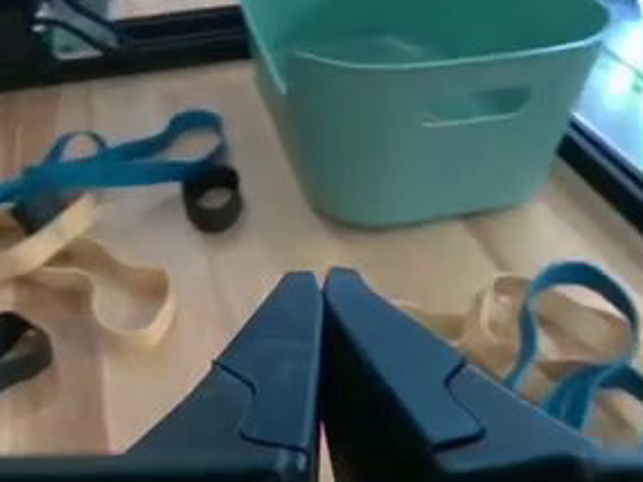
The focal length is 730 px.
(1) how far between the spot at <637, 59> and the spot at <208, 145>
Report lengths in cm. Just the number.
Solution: 241.8
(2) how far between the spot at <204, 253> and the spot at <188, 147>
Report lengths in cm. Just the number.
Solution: 11.3
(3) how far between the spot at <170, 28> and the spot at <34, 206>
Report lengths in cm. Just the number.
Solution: 29.0
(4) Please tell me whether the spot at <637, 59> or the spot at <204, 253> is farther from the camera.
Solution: spot at <637, 59>
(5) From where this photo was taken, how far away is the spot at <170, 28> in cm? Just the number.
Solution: 63.6
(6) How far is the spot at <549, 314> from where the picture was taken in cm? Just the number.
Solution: 37.1
